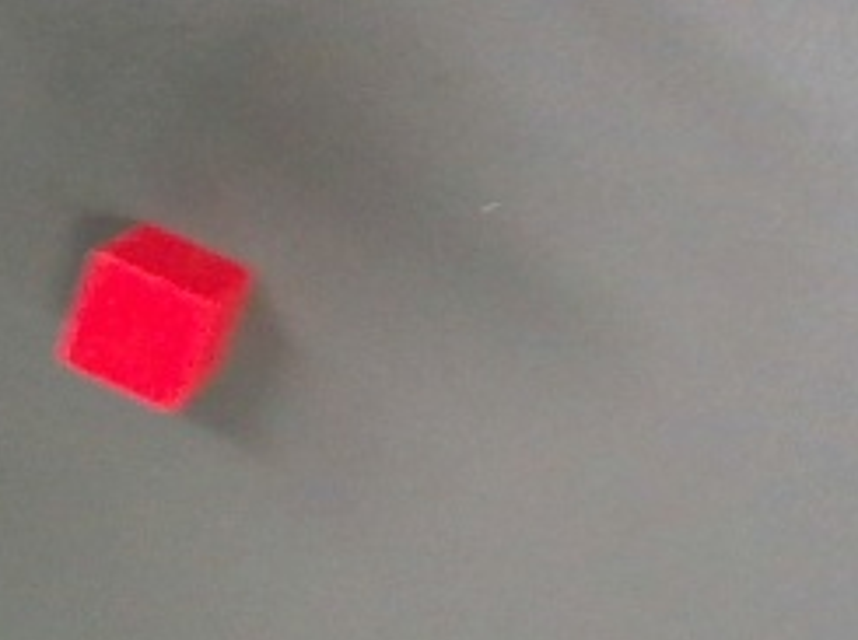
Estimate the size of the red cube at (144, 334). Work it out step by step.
Real span ≈ 4.7 cm
Opposite edges: (120, 389), (188, 239)
Span in the image = sqrt((188 - 120)^2 + (389 - 239)^2) = 165 px
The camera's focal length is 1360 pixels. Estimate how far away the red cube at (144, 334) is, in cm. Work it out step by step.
Distance = focal length * real span / span in the image = 1360 * 4.7 / 165 = 38.7 cm
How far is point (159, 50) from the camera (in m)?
0.393
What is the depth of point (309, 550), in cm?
42.1
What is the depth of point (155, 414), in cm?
41.7
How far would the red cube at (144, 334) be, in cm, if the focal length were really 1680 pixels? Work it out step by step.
Distance = focal length * real span / span in the image = 1680 * 4.7 / 165 = 47.9 cm
